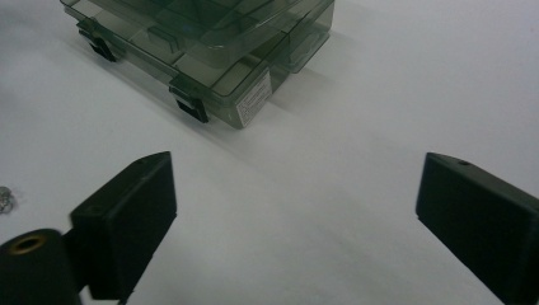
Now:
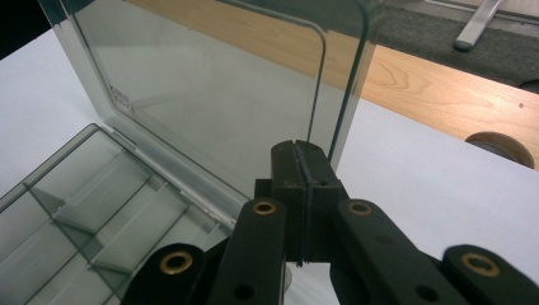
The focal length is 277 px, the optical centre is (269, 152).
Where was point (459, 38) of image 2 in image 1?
out of view
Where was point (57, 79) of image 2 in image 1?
out of view
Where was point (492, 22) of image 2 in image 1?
out of view
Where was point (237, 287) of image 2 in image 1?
on the gripper
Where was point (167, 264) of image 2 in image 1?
on the gripper
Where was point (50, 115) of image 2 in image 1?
out of view
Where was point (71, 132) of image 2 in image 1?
out of view
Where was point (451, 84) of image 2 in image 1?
out of view
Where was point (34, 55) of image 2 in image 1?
out of view
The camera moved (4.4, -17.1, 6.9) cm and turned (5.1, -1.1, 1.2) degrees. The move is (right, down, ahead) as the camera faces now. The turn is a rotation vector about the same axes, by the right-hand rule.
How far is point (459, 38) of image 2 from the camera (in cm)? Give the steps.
In image 1: out of view, so can't triangulate
Depth by eye ≈ 109.5 cm
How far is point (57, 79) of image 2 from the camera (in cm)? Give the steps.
In image 1: out of view, so can't triangulate
Depth by eye ≈ 32.7 cm
